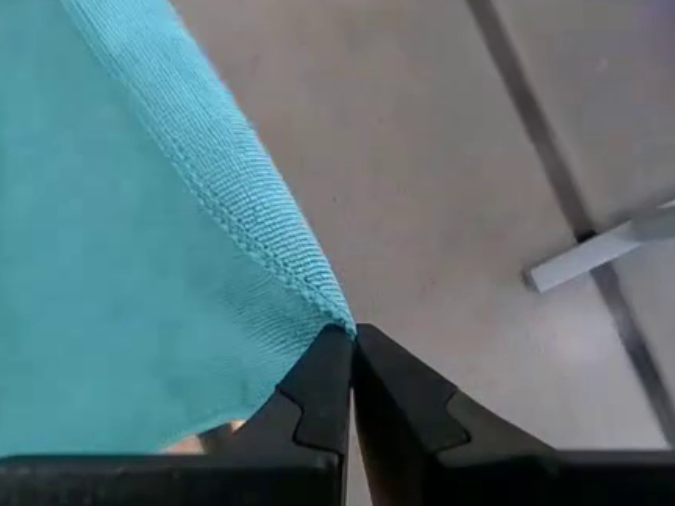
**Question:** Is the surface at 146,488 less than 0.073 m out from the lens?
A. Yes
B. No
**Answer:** A

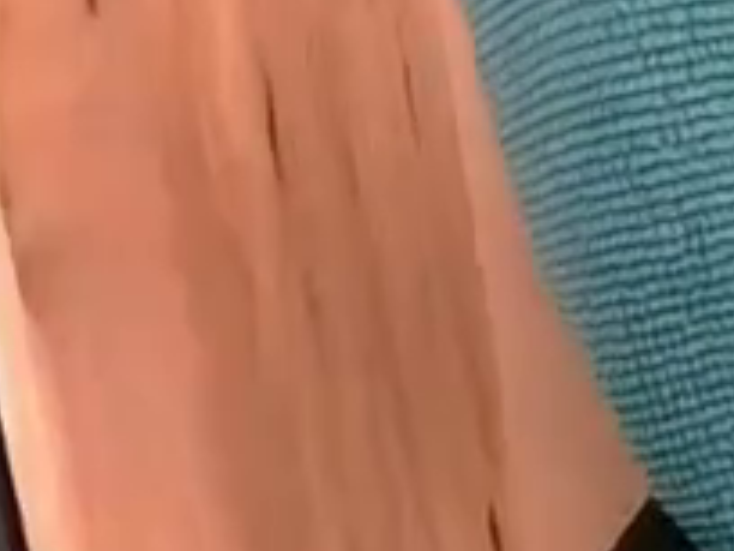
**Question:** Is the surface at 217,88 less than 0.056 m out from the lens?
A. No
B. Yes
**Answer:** A

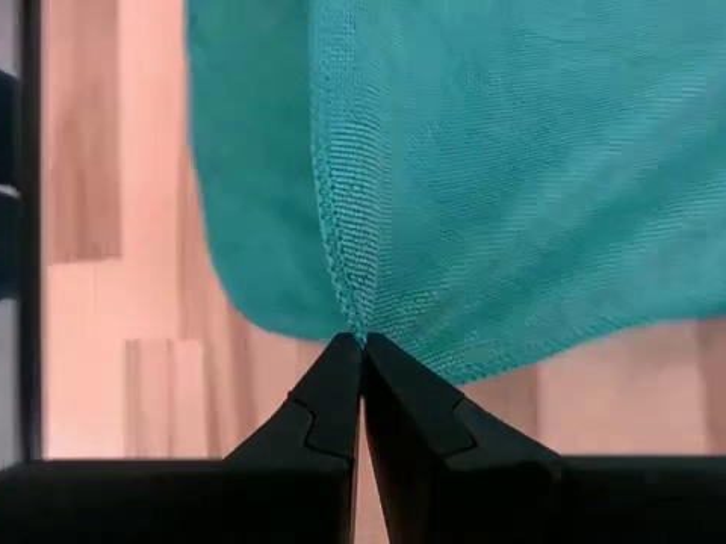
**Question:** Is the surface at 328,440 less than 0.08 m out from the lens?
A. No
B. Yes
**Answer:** B

